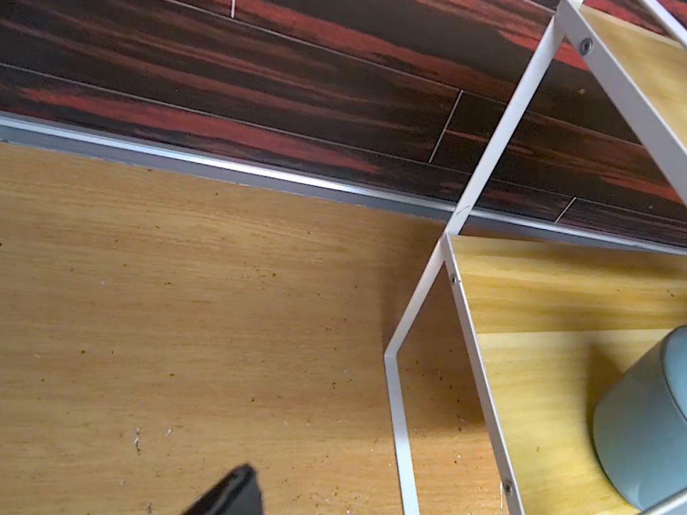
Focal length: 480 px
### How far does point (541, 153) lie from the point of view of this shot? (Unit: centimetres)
About 54.2 cm

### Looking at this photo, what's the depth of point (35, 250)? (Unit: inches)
About 18.7 in

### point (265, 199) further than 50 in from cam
No

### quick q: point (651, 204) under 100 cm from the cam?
Yes

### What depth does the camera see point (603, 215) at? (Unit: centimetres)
About 62.7 cm

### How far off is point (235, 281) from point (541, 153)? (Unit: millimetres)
About 362 mm

